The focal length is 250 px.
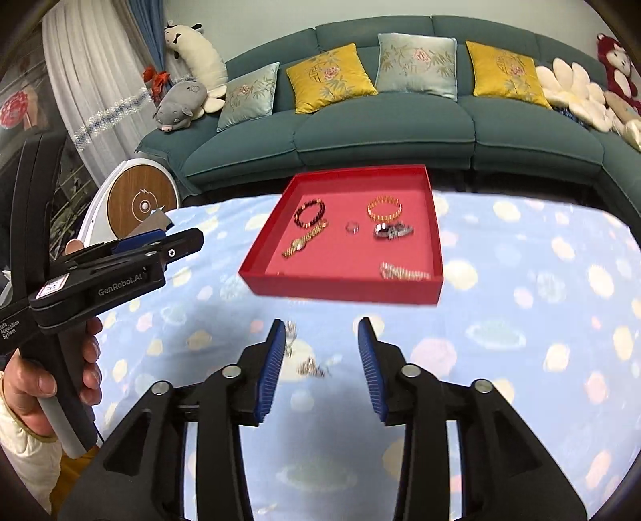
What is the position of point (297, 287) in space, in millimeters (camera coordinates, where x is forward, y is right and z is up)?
(286, -27, -32)

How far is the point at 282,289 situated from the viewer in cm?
29.8

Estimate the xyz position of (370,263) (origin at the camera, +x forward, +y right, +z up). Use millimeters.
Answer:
(320, 65, -5)

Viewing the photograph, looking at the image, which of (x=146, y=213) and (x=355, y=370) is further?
(x=146, y=213)

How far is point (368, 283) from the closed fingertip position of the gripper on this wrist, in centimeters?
12.7

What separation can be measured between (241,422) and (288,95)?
4.977 feet

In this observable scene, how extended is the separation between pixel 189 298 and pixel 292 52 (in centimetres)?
155.6

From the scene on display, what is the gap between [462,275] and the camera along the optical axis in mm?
267

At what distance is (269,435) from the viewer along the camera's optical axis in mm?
198

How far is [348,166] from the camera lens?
0.94 metres

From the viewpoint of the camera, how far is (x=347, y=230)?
1.231 ft

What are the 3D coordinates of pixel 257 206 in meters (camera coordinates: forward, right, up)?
(0.496, -0.132, 0.111)

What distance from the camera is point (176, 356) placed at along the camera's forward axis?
11.29 inches

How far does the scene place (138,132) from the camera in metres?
1.15

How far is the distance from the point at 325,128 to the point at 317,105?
0.31 meters

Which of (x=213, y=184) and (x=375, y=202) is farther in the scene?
(x=213, y=184)

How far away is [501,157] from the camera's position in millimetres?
668

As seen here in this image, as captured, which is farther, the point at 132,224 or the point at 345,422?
the point at 132,224

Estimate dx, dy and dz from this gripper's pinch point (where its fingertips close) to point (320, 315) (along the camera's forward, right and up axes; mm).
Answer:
(156, -2, -28)

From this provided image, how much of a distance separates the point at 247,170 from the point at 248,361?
1.11m

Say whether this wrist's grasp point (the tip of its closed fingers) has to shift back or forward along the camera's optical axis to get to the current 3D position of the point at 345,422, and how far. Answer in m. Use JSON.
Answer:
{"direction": "forward", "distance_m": 0.064}

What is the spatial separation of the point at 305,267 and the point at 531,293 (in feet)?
1.01

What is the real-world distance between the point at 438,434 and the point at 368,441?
174 millimetres

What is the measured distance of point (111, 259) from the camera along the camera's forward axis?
10.7 centimetres

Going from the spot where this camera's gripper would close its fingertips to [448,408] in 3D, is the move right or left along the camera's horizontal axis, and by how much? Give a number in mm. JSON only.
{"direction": "right", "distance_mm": 41}

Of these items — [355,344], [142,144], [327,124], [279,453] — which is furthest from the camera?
[142,144]

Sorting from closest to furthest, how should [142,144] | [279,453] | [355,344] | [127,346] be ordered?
[279,453] < [355,344] < [127,346] < [142,144]
